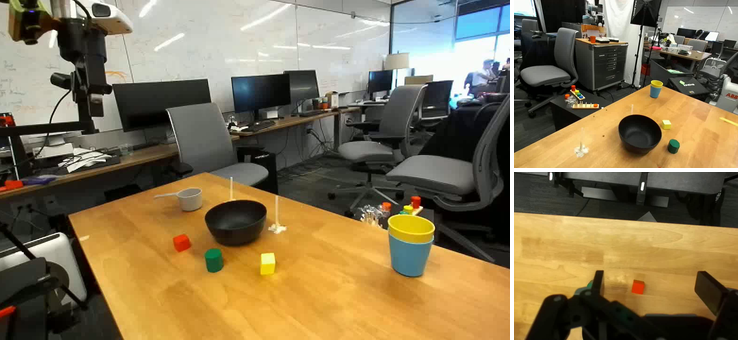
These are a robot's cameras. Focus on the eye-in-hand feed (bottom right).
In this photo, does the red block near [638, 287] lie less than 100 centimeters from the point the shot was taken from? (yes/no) Yes.
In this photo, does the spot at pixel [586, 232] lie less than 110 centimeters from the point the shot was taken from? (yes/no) Yes.
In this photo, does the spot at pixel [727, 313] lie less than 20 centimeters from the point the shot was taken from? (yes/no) Yes.
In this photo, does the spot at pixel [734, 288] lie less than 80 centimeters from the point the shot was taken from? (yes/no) Yes.
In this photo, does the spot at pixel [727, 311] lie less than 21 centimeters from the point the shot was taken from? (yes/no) Yes.
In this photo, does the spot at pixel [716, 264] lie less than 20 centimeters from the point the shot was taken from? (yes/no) No.
